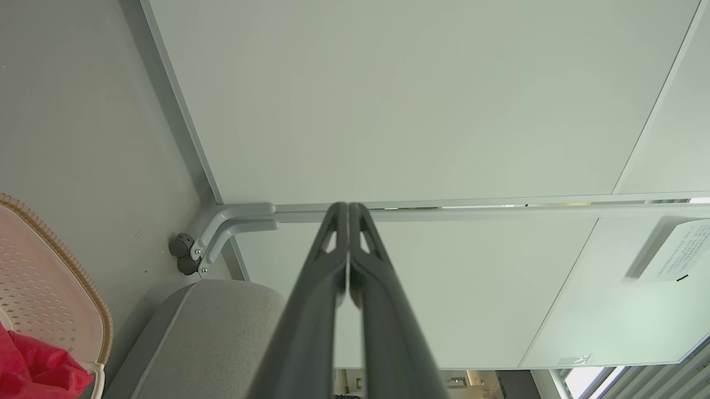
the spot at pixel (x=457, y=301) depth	124 centimetres
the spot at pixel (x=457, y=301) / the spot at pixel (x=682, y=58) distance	95 centimetres
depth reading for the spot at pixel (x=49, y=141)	49 centimetres
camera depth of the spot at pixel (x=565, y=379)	342 centimetres
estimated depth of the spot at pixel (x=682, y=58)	70 centimetres
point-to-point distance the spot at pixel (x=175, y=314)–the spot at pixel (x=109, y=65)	54 centimetres
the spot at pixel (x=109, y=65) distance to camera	62 centimetres
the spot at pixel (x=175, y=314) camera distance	65 centimetres
